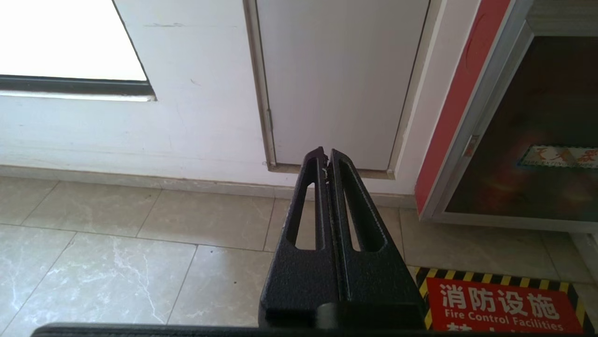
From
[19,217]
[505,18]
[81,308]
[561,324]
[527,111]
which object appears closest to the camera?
[505,18]

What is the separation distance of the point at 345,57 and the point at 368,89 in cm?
14.4

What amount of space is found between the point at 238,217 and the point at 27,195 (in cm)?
116.9

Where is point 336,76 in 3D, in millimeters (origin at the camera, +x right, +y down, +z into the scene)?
(124, -321, 1058)

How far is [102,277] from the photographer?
1258mm

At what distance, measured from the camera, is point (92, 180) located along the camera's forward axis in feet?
5.260

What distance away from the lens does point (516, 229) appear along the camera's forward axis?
1.339m

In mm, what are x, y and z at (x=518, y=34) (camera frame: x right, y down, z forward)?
(497, -305, 693)

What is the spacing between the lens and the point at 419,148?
1.193 m

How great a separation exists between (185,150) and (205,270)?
0.533 metres

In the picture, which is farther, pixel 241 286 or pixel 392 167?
pixel 392 167

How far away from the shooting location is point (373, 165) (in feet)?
4.405

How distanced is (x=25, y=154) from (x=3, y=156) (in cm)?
14.5

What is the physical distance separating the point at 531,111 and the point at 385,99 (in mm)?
437

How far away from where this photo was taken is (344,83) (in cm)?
107.5

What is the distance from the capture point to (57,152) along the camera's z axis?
1.492m

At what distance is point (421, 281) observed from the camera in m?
1.209

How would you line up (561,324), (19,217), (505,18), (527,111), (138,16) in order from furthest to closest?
(19,217)
(561,324)
(138,16)
(527,111)
(505,18)

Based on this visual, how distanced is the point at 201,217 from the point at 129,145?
0.465 meters

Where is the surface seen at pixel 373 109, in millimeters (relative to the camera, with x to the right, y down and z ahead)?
(273, -219, 1137)

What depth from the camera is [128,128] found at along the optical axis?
1.309 m

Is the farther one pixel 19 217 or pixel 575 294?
pixel 19 217

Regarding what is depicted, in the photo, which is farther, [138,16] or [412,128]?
[412,128]
